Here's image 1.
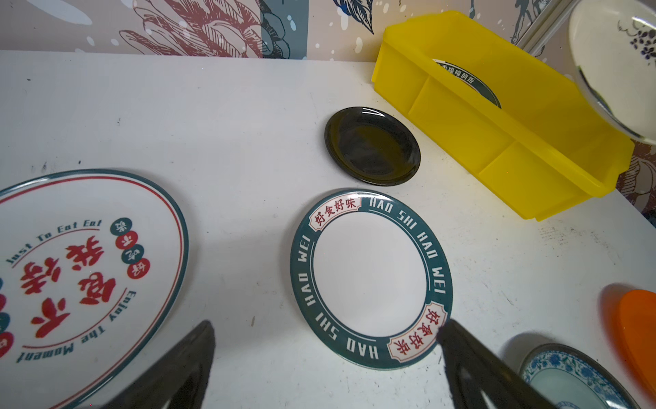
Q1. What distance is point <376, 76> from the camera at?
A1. Roughly 42.6 centimetres

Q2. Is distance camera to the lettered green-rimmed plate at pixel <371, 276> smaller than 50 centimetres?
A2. Yep

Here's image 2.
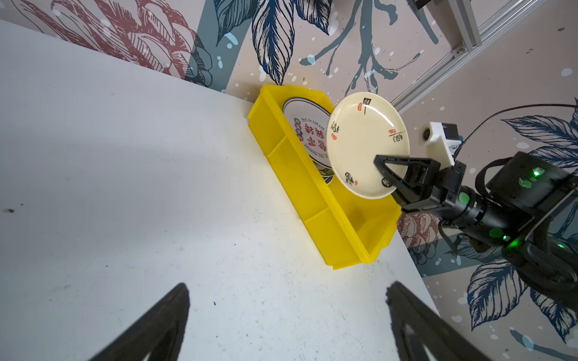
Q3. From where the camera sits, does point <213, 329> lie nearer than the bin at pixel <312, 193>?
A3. Yep

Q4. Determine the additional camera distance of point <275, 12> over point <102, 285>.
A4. Roughly 18.5 centimetres

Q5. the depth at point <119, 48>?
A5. Roughly 34.9 centimetres

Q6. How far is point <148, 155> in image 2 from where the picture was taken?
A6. Roughly 29.6 centimetres

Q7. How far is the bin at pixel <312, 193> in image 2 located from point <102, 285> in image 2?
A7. Roughly 29.9 centimetres

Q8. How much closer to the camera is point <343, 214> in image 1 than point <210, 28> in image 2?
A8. 8.1 centimetres

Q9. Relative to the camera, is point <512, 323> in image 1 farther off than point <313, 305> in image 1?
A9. Yep

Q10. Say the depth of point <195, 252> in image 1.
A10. Roughly 23.8 centimetres

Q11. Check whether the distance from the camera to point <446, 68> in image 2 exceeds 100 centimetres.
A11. Nope

